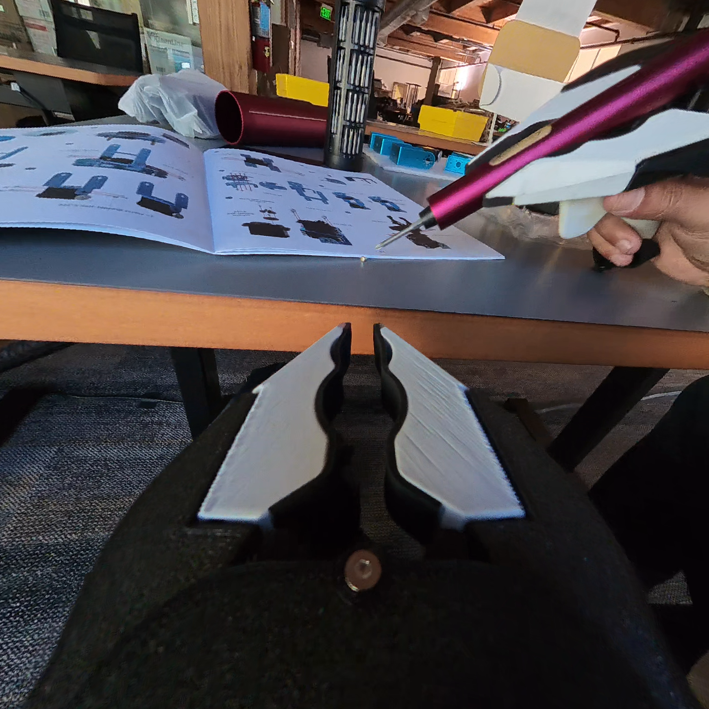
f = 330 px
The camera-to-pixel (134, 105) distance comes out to 0.444 metres.
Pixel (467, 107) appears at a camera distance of 4.628 metres.
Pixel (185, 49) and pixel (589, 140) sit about 4.465 metres from each other.
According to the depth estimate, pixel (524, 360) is 0.199 metres from the camera.
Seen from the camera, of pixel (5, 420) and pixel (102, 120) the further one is pixel (5, 420).
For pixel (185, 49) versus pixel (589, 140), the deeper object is pixel (185, 49).
